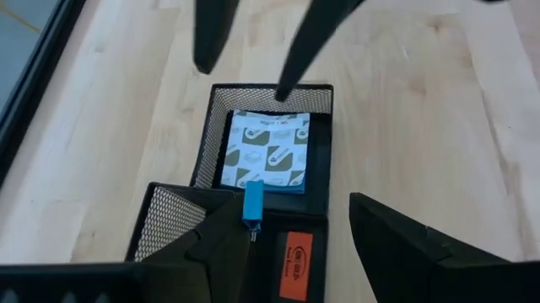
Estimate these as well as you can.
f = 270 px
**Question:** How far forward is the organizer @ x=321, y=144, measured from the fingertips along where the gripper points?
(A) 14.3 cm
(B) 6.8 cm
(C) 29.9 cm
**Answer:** (A)

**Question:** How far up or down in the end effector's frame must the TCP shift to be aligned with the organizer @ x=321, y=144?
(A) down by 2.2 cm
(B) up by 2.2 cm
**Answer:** (A)

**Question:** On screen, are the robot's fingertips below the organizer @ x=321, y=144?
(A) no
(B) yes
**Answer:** (B)

